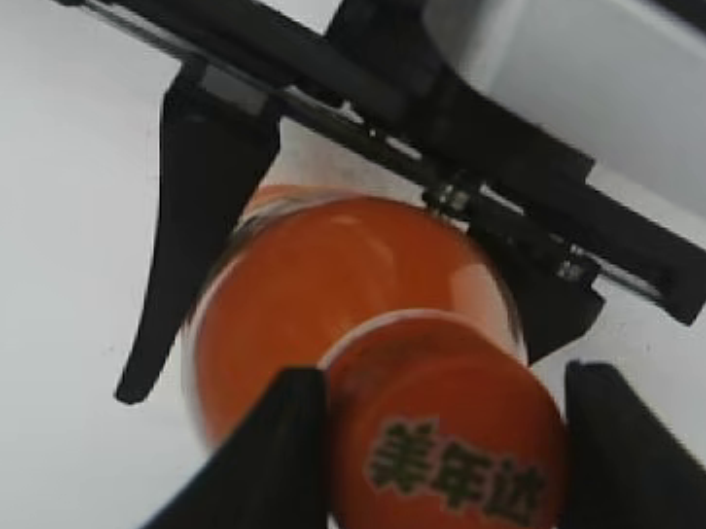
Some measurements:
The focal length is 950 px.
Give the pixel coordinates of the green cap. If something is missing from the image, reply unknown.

unknown

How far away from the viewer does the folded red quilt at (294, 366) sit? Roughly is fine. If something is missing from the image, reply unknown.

unknown

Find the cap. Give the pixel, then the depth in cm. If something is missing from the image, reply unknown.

(452, 483), 11 cm

